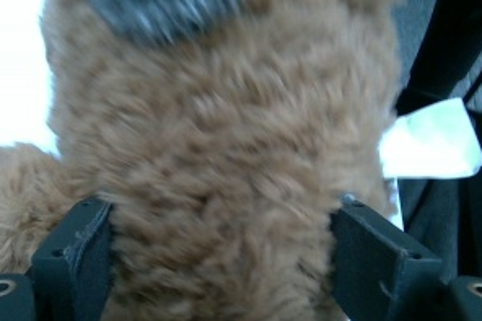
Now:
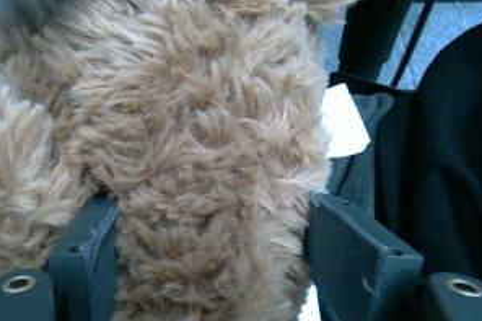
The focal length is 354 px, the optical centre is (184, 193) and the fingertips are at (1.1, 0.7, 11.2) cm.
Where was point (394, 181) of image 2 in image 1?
out of view
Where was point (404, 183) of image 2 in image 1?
out of view
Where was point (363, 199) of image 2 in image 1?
[444, 227]
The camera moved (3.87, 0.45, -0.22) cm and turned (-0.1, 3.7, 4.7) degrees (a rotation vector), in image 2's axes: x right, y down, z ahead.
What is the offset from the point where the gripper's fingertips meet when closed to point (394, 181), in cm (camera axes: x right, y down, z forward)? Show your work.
In image 1: out of view, so can't triangulate
Depth by eye: about 26.8 cm
Right of the camera: about 16.1 cm
Down from the camera: about -0.9 cm
From the fingertips = (right, down, depth) - fingertips = (16.1, -0.9, 26.8) - (1.1, 0.7, 11.2) = (15.0, -1.6, 15.6) cm
If I closed now, would that point be between the fingertips? no
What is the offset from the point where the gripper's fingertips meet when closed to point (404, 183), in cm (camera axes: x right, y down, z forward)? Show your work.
In image 1: out of view, so can't triangulate
Depth by eye: about 26.2 cm
Right of the camera: about 16.5 cm
Down from the camera: about -0.7 cm
From the fingertips = (right, down, depth) - fingertips = (16.5, -0.7, 26.2) - (1.1, 0.7, 11.2) = (15.4, -1.4, 15.0) cm
If I closed now, would that point be between the fingertips? no
